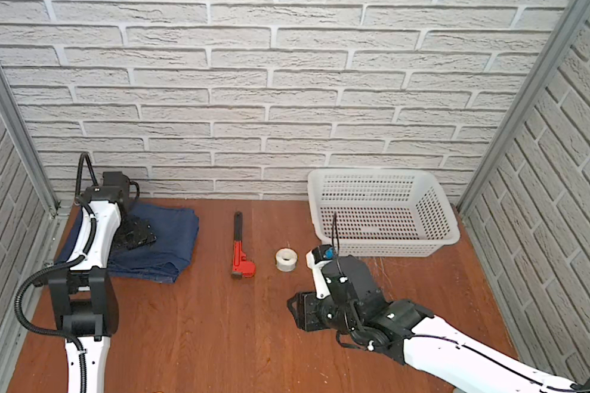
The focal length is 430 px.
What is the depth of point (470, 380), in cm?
52.4
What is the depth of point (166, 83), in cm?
99.9
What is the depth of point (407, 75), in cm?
99.1
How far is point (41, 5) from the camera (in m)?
0.867
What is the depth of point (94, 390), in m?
0.696
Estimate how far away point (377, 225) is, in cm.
120.1
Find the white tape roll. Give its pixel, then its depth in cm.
(287, 260), 109.9 cm
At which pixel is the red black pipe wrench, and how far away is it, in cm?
(242, 267), 108.9 cm
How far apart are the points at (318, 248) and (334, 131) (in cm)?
47.1
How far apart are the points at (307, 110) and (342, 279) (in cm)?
57.6
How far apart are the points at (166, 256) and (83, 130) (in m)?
0.386
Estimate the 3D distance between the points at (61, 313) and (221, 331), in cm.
38.3
